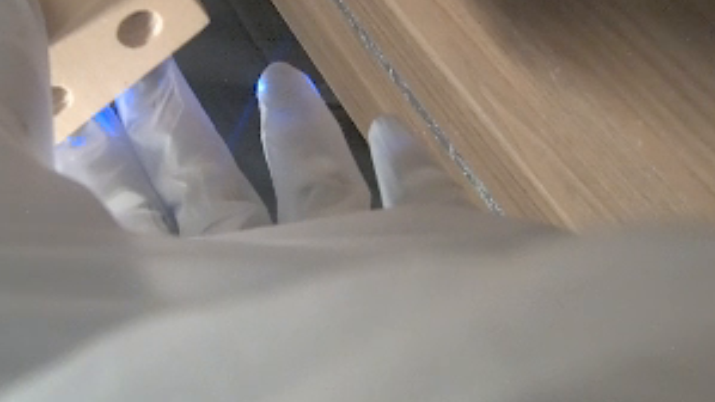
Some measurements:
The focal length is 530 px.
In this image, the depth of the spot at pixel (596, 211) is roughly 235 mm.
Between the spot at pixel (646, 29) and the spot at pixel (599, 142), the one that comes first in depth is the spot at pixel (646, 29).
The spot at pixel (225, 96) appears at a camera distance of 683 mm.
